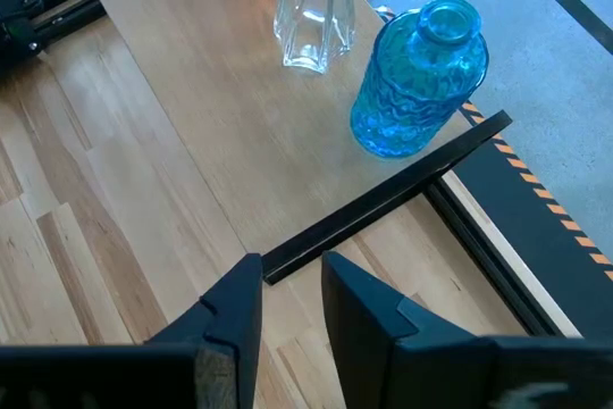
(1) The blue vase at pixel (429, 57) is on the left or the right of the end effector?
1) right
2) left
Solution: 1
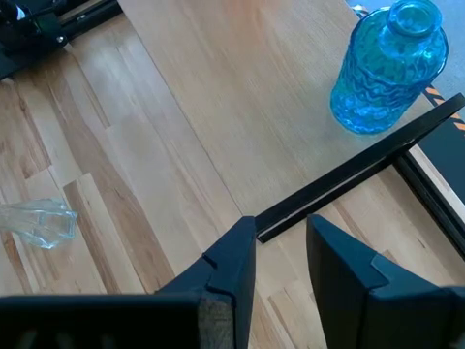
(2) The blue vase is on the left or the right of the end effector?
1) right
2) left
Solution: 1
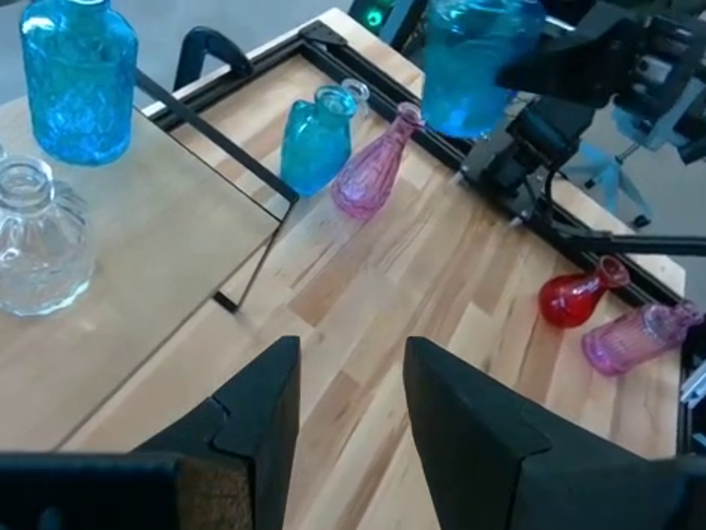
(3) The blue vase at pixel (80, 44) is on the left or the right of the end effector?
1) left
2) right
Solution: 1
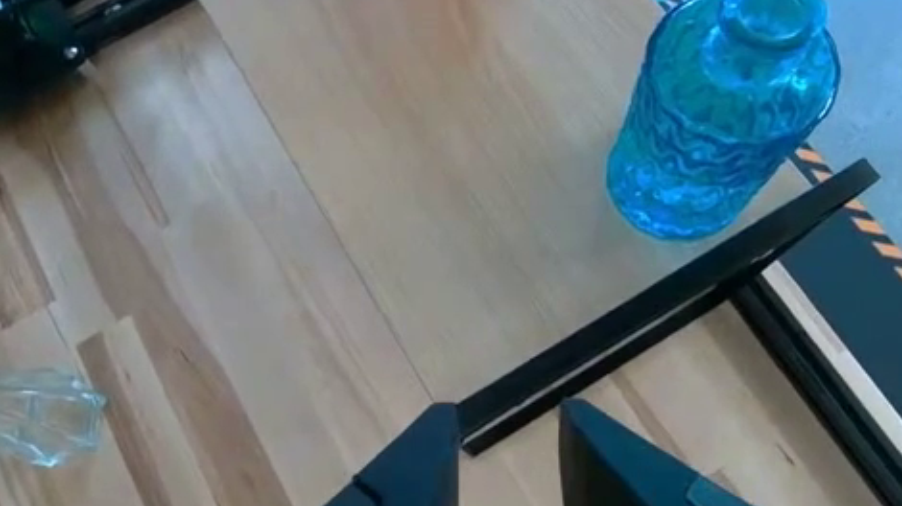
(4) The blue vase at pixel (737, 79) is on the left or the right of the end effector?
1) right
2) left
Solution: 1
